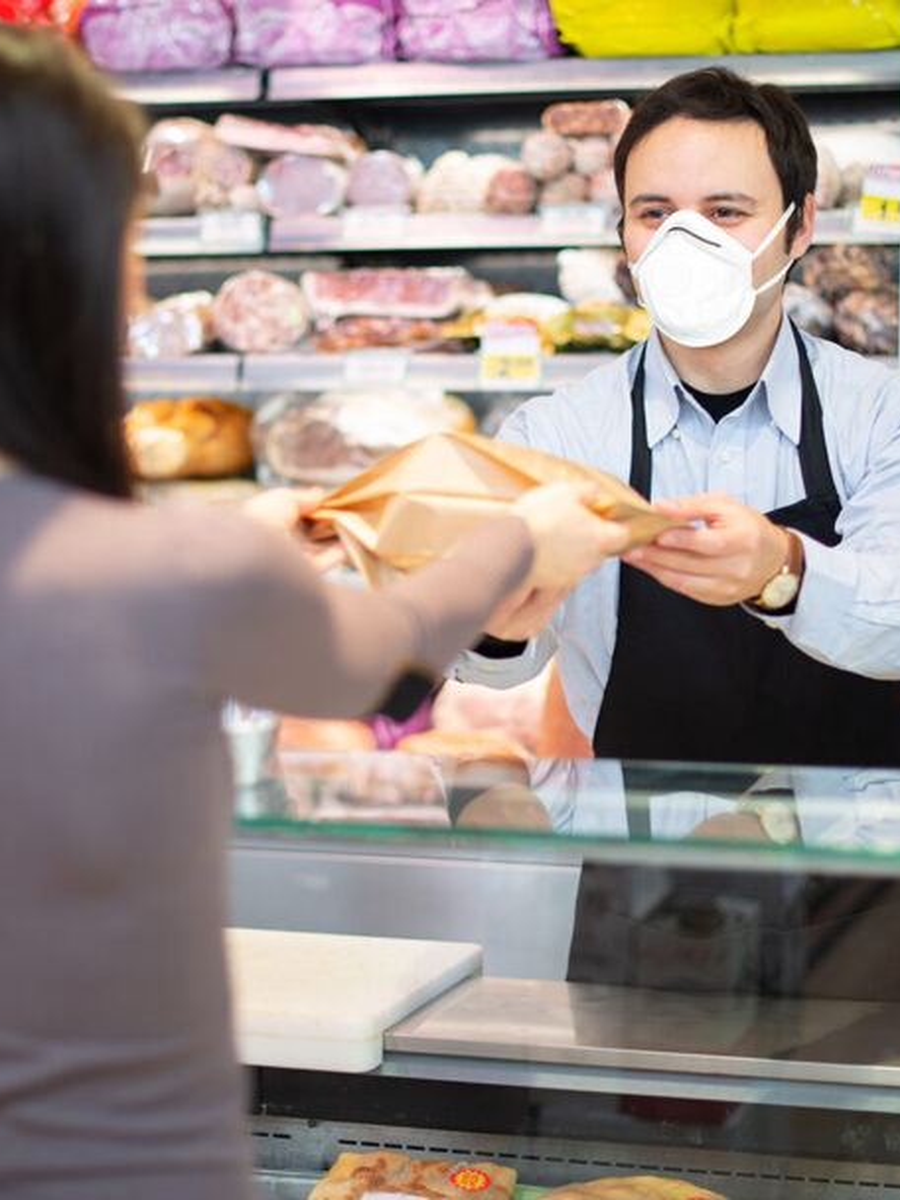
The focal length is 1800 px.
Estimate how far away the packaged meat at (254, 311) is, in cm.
409.4
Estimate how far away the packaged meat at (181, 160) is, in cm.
412.9
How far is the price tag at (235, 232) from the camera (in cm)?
403.1
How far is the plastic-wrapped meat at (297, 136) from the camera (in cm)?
411.7
